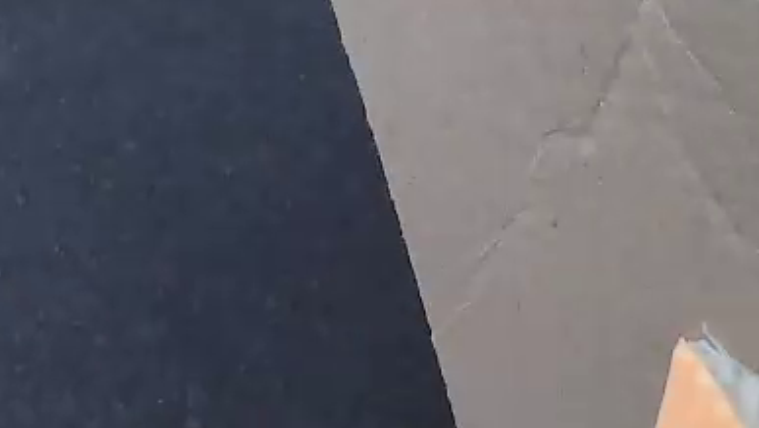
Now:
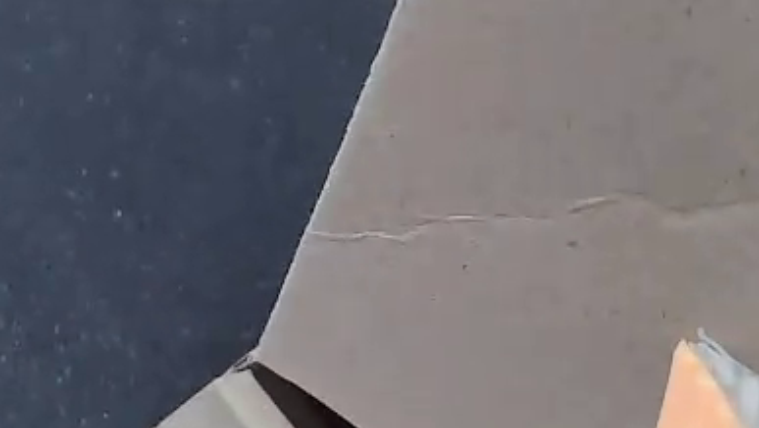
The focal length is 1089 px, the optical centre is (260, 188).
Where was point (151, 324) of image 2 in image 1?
out of view
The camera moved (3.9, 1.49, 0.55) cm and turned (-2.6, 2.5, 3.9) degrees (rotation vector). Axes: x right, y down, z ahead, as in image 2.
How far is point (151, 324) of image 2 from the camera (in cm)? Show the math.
In image 1: out of view, so can't triangulate
Estimated depth ~ 26.2 cm
